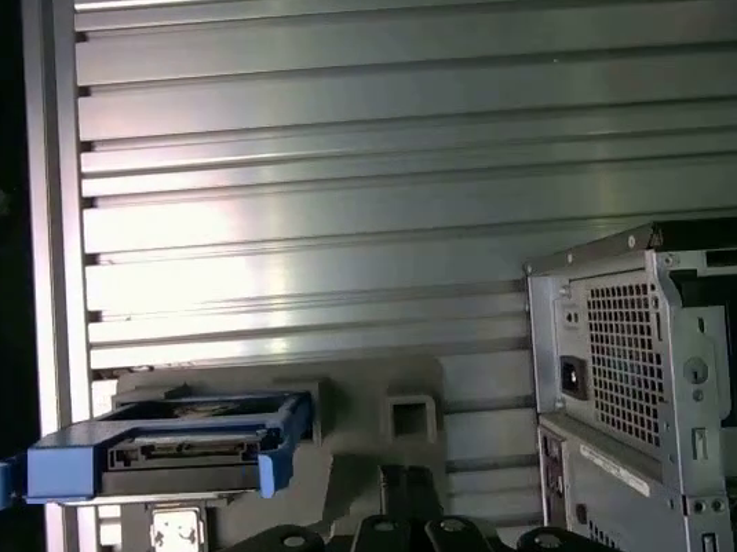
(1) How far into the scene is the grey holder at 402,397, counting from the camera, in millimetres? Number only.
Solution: 326
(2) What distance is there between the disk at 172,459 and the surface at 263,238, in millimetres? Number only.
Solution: 192
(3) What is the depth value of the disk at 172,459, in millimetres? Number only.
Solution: 214
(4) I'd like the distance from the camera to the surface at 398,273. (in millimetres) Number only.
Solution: 377
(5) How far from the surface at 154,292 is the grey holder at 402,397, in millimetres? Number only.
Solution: 186
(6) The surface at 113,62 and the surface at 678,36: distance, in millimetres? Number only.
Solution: 404
